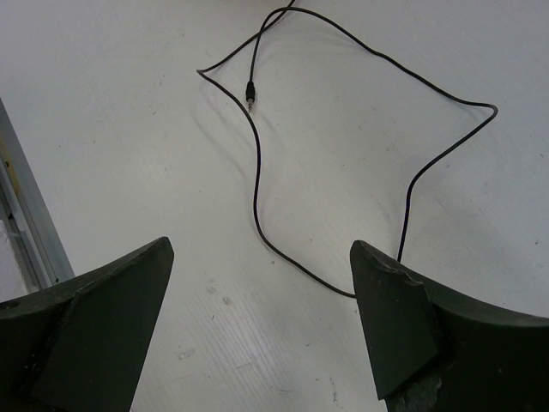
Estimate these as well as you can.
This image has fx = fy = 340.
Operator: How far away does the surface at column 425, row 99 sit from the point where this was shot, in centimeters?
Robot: 28.0 centimeters
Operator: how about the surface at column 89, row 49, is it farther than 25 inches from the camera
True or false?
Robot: false
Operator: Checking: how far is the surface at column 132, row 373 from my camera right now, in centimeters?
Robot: 11.1 centimeters
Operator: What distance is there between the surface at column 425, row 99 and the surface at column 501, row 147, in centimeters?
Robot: 7.0 centimeters
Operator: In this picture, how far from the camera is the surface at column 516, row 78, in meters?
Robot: 0.272 meters
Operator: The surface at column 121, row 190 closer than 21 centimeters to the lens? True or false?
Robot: false
